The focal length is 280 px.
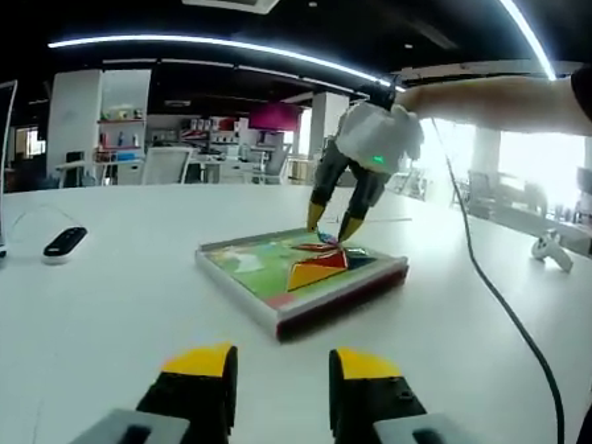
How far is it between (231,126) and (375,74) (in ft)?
9.677

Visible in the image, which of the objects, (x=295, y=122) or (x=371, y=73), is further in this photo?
(x=371, y=73)

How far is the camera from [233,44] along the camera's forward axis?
10.864 feet

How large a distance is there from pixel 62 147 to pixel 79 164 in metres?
1.389

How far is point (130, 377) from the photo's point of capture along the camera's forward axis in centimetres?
14.4

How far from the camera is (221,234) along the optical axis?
1.530 feet

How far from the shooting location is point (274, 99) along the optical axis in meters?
5.459

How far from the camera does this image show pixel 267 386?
0.539ft

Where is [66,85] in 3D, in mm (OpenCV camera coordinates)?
(-3990, -2465, 3211)

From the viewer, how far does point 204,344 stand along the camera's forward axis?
197mm

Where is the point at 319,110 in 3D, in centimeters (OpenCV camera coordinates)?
(51.8, -236.7, 558.9)

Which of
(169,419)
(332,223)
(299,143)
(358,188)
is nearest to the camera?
(169,419)

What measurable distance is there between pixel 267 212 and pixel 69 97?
5174 mm

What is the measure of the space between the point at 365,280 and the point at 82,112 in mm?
5329

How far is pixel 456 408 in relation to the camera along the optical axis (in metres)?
0.139

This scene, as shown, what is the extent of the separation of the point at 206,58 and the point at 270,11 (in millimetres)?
2080

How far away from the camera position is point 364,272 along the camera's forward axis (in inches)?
12.13

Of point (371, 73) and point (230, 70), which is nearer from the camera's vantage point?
point (371, 73)

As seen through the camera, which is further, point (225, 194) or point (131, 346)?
point (225, 194)

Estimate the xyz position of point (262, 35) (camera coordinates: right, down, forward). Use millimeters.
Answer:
(-417, -2582, 3199)

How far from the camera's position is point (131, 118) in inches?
124.40

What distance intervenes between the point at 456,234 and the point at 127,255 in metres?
0.722

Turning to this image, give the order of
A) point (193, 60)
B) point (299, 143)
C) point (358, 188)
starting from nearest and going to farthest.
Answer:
point (358, 188)
point (193, 60)
point (299, 143)
